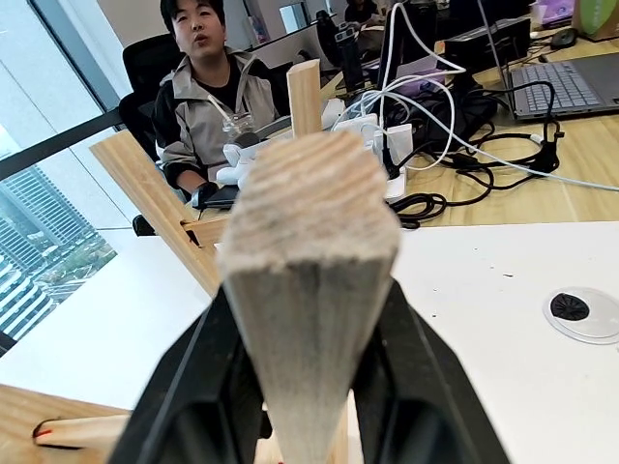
Query: Give me the difference in range between the surface at (x=405, y=173) and the surface at (x=570, y=206), the first being farther.
Options: 9 cm | 13 cm
Result: 13 cm
Query: Give me the difference in range between the surface at (x=565, y=53) and the surface at (x=491, y=248), the first being farther.
Options: 44 cm | 79 cm
Result: 44 cm
Query: Give me the difference in range between the surface at (x=507, y=88) and the surface at (x=122, y=134), the first being farther.
Options: 45 cm | 81 cm
Result: 45 cm
Query: Depth of the surface at (x=259, y=101) from the viewer?
Options: 370 cm | 62 cm | 112 cm | 204 cm
Result: 112 cm
Query: Checking: how far is the surface at (x=122, y=134) from the surface at (x=507, y=88)?
Options: 118 cm | 76 cm
Result: 76 cm
